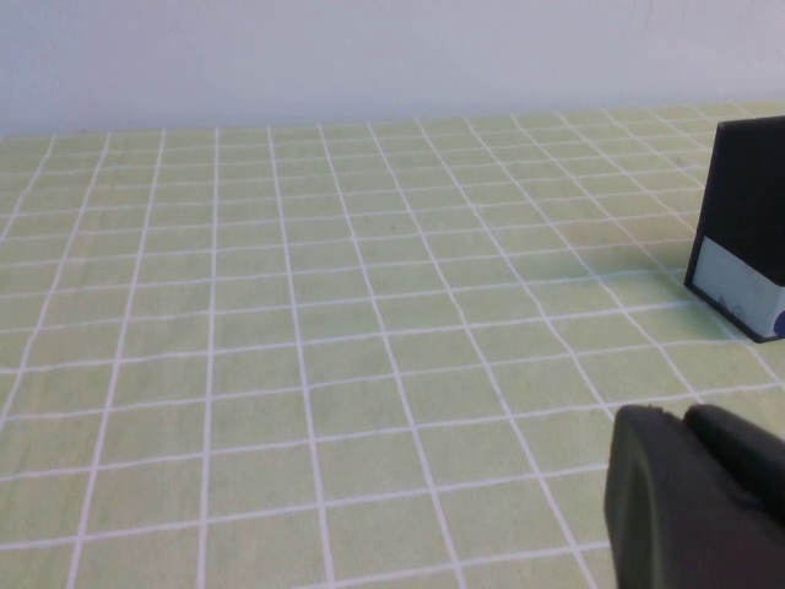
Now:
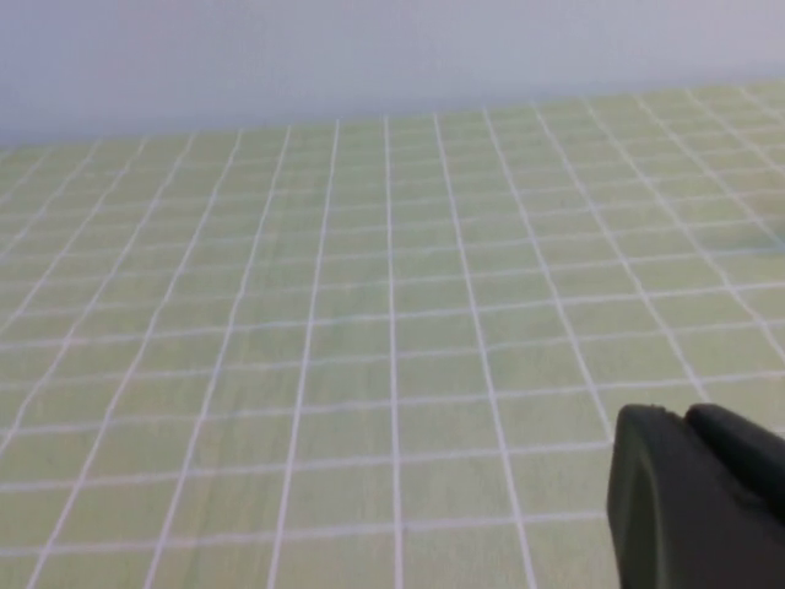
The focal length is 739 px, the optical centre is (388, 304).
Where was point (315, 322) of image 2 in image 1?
[123, 360]
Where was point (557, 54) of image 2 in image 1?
[391, 74]
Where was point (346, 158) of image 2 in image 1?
[170, 173]
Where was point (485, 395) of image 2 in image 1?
[305, 441]
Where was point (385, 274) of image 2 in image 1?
[206, 304]
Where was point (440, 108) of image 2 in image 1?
[274, 122]
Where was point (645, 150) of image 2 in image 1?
[473, 175]
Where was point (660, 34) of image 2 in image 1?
[489, 60]
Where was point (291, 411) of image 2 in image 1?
[86, 469]
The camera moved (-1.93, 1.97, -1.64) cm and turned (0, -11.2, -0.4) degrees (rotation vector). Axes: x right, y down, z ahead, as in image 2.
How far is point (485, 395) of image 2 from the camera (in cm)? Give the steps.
In image 1: (305, 441)
Lens distortion: small
With the camera's turn undone = (305, 441) rotated by (0, 11.2, 0.4) degrees = (449, 441)
Shift in y = 441 - 395 = 46 px
Pixels from centre = 441 - 304 = 137 px
Depth = (focal length × move down - pixels from centre × move ahead) / shift = (739 × 1.97 - 137 × (-1.64)) / 46 = (1455.83 - (-224.68)) / 46 = 1680.51 / 46 = 36.5 cm
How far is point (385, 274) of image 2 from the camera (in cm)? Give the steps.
In image 1: (206, 304)
Lens distortion: small
With the camera's turn undone = (206, 304) rotated by (0, 11.2, 0.4) degrees = (354, 303)
Shift in x = 354 - 385 = -31 px
Pixels from centre = 354 - 388 = -34 px
Depth = (focal length × move right - pixels from centre × move ahead) / shift = (739 × (-1.93) - (-34) × (-1.64)) / (-31) = (-1426.27 - 55.76) / (-31) = -1482.03 / (-31) = 47.8 cm
